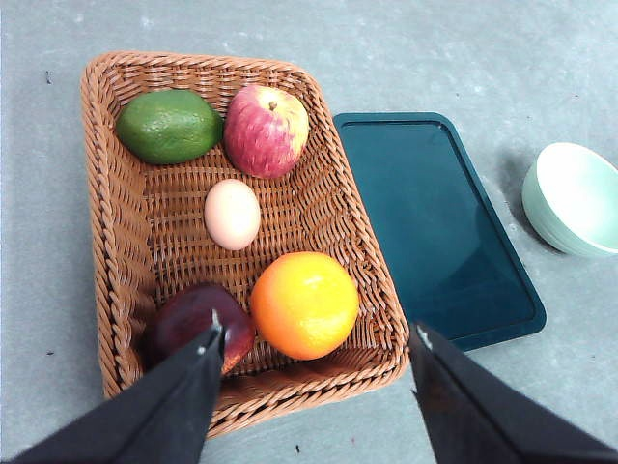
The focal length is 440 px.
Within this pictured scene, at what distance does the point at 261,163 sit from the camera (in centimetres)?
36.6

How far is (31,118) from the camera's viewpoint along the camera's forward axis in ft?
1.24

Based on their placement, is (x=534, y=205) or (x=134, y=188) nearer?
(x=134, y=188)

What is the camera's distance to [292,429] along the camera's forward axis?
1.057ft

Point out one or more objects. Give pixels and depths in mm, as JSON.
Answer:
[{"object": "basket", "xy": [116, 242], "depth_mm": 285}, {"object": "egg", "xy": [234, 214], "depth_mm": 336}, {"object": "green avocado", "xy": [169, 124], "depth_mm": 342}, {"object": "red-yellow apple", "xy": [266, 130], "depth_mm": 348}, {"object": "dark purple fruit", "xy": [192, 320], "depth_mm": 267}]

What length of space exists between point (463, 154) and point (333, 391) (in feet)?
1.11

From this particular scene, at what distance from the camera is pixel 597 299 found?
480 mm

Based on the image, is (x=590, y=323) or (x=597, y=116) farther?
(x=597, y=116)

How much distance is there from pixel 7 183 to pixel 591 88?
2.535 feet

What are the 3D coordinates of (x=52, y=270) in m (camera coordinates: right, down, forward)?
(-0.197, 0.029, 0.324)

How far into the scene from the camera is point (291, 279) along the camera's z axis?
300 millimetres

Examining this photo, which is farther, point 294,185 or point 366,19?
point 366,19

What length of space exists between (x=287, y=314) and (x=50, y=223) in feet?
0.66

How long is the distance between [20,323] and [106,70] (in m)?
0.20

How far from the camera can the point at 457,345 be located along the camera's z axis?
0.39 metres

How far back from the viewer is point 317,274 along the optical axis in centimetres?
30.5

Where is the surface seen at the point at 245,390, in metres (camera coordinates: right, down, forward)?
(-0.049, 0.102, 0.283)

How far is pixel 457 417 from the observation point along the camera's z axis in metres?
0.09
